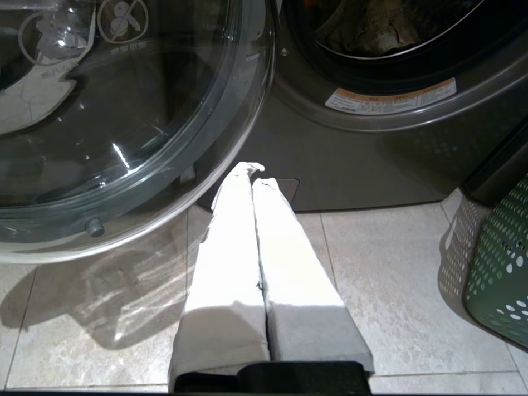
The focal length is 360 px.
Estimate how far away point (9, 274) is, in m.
0.808
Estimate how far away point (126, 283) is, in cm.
79.7
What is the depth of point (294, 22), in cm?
53.6
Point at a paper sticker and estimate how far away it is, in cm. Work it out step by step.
Position in the image: (354, 103)
Edges: (325, 104), (455, 92)
Size in the image = sqrt((455 - 325)**2 + (104 - 92)**2) = 131 px
Actual size ~ 24.4 cm
Depth = focal length * actual size / size in the image = 360 * 24.4 / 131 = 67.1 cm
